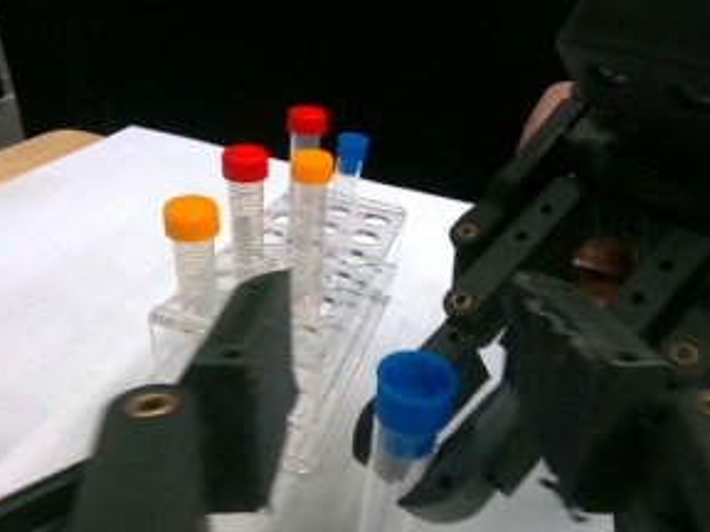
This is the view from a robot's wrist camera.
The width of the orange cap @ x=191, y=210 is 2.0 cm.
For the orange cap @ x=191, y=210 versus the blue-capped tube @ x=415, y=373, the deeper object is the orange cap.
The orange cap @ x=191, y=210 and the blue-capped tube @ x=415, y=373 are 12.9 cm apart.
